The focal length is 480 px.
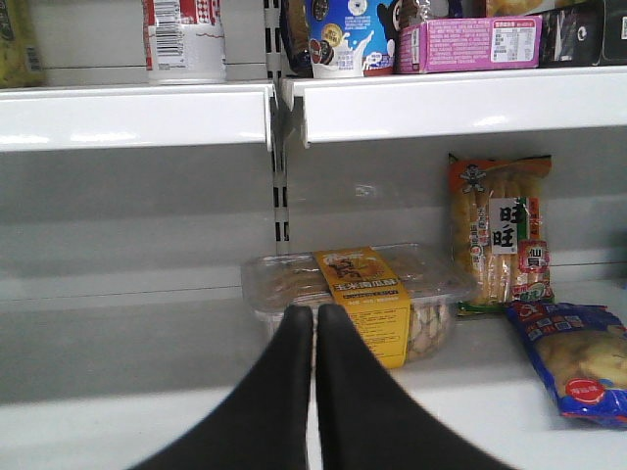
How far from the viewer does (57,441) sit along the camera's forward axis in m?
0.43

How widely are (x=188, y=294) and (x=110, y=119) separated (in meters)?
0.45

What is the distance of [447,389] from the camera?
0.48 meters

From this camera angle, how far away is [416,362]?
52.1cm

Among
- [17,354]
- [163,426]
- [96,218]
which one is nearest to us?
[163,426]

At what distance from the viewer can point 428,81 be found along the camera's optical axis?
0.826 ft

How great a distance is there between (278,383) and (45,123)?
0.793 ft

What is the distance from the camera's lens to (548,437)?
1.356ft

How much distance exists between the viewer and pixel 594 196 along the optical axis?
0.69 m

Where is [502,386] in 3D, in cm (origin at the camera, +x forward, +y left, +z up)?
(48.0, -17.9, -16.4)

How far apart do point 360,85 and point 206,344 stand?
0.42 metres

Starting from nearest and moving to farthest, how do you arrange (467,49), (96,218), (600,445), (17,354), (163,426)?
(467,49)
(600,445)
(163,426)
(17,354)
(96,218)

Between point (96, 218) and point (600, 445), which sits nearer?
point (600, 445)

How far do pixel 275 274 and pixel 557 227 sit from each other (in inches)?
16.63

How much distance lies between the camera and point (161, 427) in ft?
1.45

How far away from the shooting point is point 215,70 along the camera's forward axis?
1.038ft

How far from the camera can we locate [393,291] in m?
0.48

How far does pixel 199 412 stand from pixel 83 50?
43.3 cm

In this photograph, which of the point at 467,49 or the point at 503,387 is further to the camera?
the point at 503,387

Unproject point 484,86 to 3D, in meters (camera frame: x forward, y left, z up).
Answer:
(0.254, -0.086, 0.070)

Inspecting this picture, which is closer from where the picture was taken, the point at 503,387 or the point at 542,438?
the point at 542,438

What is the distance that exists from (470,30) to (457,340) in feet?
1.17

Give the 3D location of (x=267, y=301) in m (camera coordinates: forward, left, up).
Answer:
(0.489, 0.052, -0.082)
